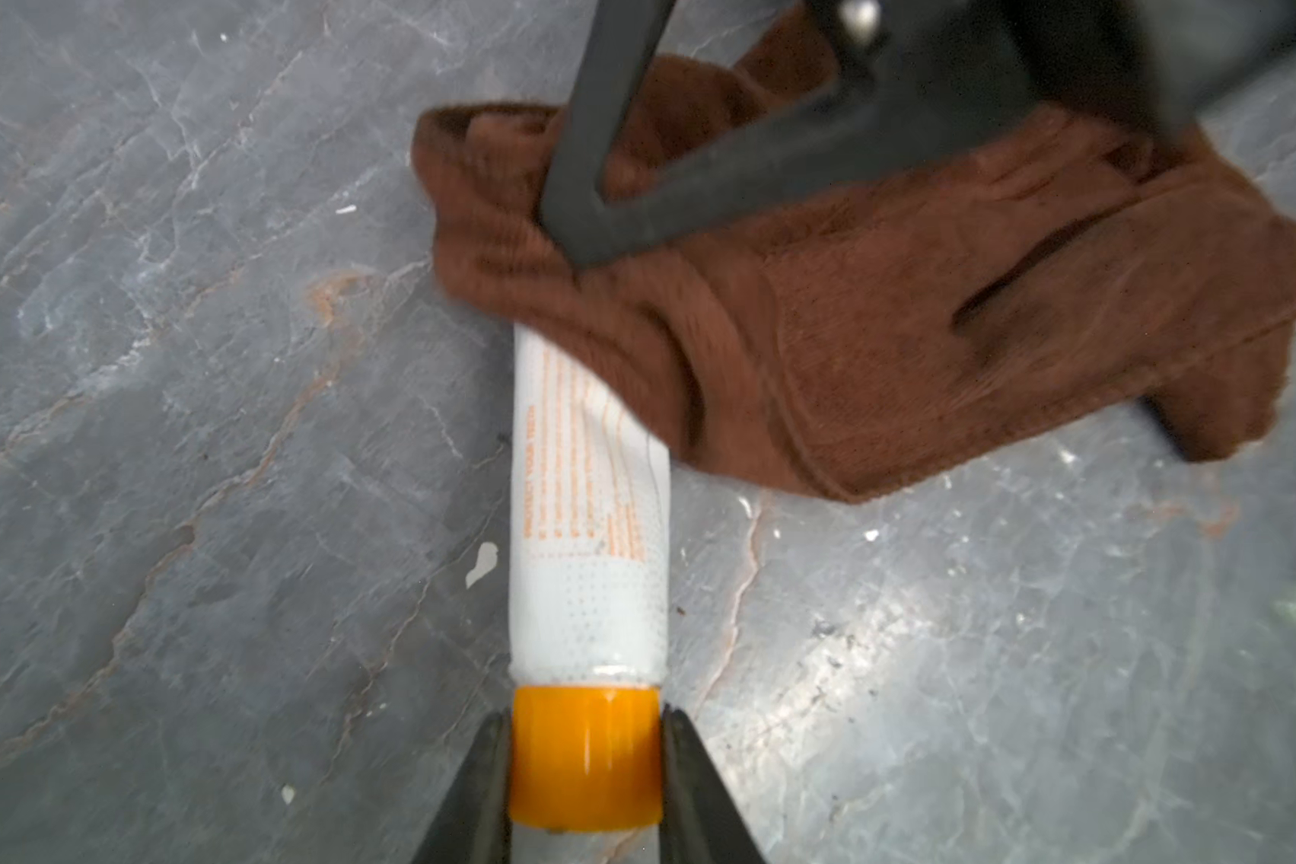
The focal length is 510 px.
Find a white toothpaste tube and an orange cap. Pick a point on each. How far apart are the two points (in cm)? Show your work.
White toothpaste tube: pixel (589, 463), depth: about 10.0 cm
Orange cap: pixel (584, 733), depth: about 8.0 cm
Gap across the image: about 3.9 cm
Depth gap = 10.0 - 8.0 = 2.0 cm
Total distance = sqrt(gap across the image^2 + depth gap^2) = sqrt(3.9^2 + 2.0^2) = 4.4 cm
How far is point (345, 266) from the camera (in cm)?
14.8
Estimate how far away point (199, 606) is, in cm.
12.6
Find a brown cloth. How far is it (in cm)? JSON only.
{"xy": [838, 342], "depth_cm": 14.2}
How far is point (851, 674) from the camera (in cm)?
13.1
